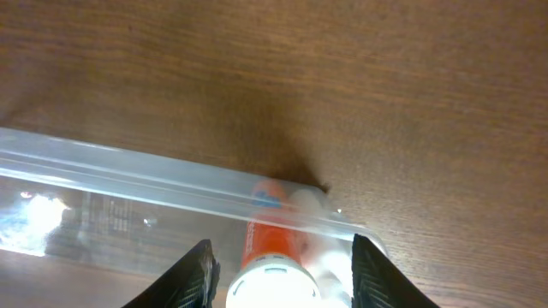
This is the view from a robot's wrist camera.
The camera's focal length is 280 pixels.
Q1. Need depth of point (133, 125) from the camera.
A1. 22.6 centimeters

Q2. Distance of point (360, 30) from the lens?
A2. 21.1 centimeters

Q3. How far off is point (213, 157) from point (246, 174)?
A3. 3.0 centimeters

